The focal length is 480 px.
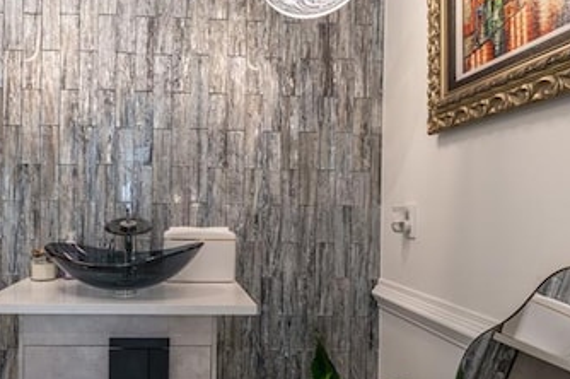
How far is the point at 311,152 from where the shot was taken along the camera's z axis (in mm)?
2180

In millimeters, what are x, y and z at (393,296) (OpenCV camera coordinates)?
(423, 446, 2065)

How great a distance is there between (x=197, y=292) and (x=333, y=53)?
1233 millimetres

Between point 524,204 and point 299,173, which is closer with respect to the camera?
point 524,204

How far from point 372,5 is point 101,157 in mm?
1352

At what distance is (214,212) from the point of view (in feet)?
6.76

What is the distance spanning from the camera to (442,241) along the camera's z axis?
1811mm

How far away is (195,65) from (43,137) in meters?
0.72

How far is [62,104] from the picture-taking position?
1910mm

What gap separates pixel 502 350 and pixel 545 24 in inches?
33.3

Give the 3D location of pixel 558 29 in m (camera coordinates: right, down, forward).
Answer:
(0.63, -0.37, 1.36)

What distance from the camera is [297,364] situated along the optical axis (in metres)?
2.10

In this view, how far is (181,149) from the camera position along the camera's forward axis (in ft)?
6.68

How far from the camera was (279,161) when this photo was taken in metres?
2.14

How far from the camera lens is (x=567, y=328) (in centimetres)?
126

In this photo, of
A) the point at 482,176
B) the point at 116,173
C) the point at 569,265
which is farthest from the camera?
the point at 116,173

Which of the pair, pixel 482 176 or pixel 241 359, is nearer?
pixel 482 176

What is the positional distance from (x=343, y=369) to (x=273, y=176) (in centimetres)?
91

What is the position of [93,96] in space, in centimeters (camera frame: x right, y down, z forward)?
(-82, -40, 195)

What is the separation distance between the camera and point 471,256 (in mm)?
1662

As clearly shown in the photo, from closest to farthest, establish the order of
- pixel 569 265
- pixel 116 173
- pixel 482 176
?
1. pixel 569 265
2. pixel 482 176
3. pixel 116 173

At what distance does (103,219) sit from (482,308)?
1.42m
